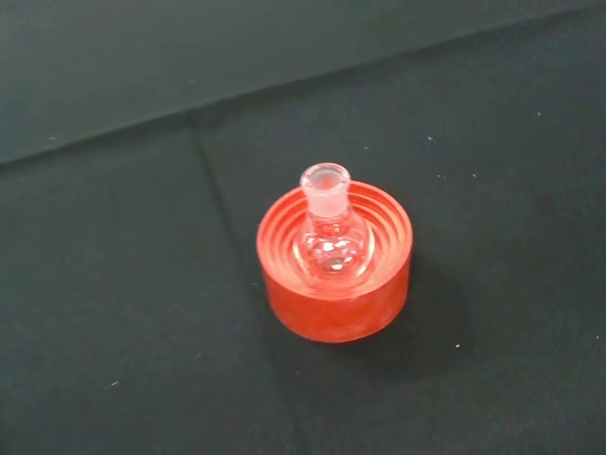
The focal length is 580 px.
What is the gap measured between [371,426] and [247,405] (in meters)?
0.07

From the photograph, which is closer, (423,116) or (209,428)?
(209,428)

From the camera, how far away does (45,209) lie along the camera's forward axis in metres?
0.46

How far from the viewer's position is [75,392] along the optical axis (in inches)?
13.88

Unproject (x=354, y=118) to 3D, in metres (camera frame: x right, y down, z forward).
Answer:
(0.043, -0.096, 0.501)

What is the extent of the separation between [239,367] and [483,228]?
19.5 centimetres

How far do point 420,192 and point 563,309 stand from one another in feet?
0.43

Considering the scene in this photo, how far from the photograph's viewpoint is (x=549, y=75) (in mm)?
518

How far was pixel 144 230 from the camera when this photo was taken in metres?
0.43

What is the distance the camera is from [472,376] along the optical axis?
0.34m

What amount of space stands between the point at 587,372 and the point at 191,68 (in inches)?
16.93

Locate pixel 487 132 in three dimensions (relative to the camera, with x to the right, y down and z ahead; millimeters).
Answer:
(149, -79, 476)

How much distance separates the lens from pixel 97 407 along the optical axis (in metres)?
0.34

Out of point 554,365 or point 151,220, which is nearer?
point 554,365

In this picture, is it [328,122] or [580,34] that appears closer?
[328,122]

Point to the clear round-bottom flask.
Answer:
[327,228]

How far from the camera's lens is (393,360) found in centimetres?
35.0

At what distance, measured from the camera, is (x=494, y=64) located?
21.03 inches
